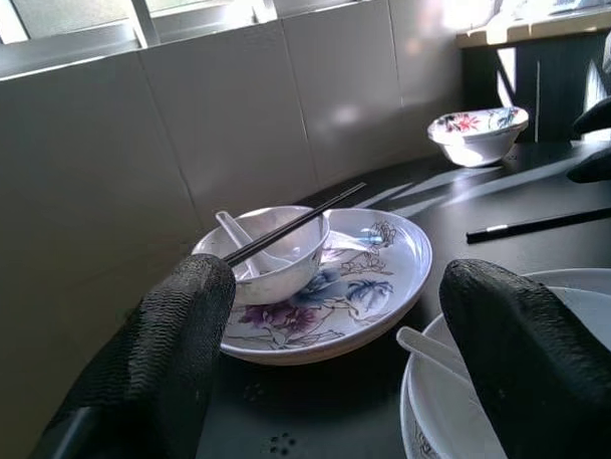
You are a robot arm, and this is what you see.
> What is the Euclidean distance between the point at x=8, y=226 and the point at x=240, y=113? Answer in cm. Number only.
29.5
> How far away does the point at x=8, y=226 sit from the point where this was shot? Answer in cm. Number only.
43.9
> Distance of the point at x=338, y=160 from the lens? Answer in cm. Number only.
65.1
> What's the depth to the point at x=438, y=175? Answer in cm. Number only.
59.0
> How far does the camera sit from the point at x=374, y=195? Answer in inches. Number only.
22.7
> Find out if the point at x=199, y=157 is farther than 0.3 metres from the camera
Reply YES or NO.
YES
